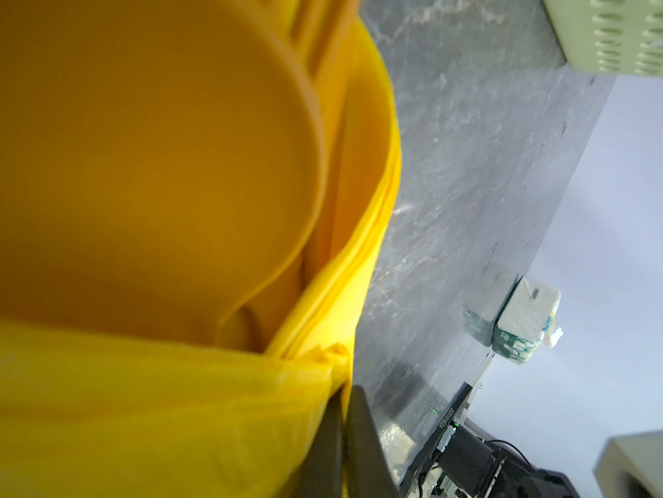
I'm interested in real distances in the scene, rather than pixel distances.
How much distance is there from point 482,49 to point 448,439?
1.426 feet

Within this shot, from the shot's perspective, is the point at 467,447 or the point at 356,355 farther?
the point at 467,447

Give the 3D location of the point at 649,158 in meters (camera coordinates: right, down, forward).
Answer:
(0.487, -0.130, 0.413)

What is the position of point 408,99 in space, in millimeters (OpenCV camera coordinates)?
(21, -38, 75)

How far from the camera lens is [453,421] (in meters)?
0.402

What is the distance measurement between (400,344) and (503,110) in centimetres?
11.5

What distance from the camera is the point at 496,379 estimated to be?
2.102 feet

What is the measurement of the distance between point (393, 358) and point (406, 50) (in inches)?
4.90

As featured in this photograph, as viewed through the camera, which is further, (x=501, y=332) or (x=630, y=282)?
(x=630, y=282)

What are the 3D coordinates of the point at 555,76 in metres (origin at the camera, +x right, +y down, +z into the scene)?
(0.135, -0.097, 0.164)

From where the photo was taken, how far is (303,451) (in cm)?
6.3

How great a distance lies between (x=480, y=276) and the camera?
0.709 feet

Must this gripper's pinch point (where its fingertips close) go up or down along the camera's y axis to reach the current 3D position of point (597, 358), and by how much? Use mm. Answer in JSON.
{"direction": "down", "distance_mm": 141}

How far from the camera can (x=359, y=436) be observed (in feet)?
0.224

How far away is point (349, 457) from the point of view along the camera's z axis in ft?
0.209

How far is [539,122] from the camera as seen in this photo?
177 millimetres

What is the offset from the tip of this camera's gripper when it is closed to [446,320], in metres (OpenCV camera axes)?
(0.078, -0.003, 0.098)

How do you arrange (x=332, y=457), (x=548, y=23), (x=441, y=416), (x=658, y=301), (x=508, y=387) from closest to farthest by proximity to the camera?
1. (x=332, y=457)
2. (x=548, y=23)
3. (x=441, y=416)
4. (x=658, y=301)
5. (x=508, y=387)

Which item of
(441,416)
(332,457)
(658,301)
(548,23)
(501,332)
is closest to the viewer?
(332,457)

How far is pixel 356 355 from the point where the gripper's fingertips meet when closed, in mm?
21

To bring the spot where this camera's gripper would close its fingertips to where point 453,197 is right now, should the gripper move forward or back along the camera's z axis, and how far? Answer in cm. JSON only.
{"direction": "forward", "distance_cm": 2.6}

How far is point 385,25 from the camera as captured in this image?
0.060 m

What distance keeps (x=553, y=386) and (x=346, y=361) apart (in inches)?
27.68

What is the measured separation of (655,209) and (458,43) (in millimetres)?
576

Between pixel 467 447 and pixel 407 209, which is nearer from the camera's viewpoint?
pixel 407 209

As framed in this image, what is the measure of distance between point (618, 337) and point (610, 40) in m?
0.581

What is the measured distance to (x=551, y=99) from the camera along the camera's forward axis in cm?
17.7
